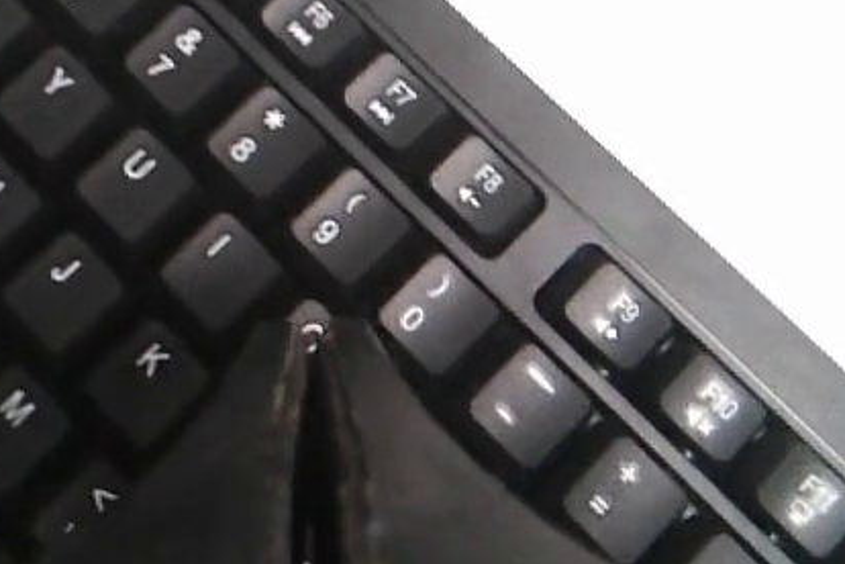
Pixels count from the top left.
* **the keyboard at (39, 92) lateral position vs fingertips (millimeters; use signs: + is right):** -41
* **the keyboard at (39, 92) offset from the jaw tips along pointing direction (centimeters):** 5.4
